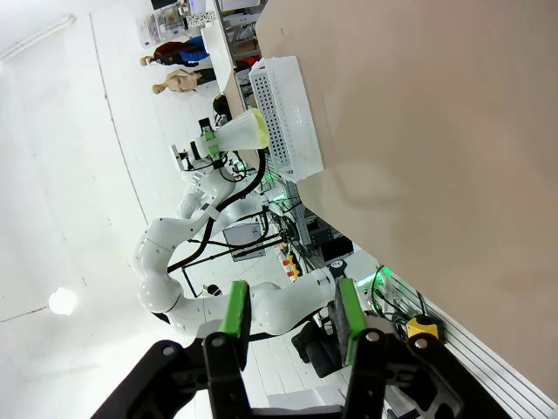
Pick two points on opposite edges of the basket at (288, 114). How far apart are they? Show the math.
Real span ≈ 27.4 cm
Opposite edges: (270, 58), (303, 178)
Apparent span = sqrt((303 - 270)^2 + (178 - 58)^2) = 124 px
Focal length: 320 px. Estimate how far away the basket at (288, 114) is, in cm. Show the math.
Depth = focal length * real span / apparent span = 320 * 27.4 / 124 = 70.7 cm
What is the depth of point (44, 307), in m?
4.042
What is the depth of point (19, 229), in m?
3.719
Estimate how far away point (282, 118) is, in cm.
66.0
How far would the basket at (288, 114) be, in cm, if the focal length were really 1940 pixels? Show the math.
Depth = focal length * real span / apparent span = 1940 * 27.4 / 124 = 428.7 cm
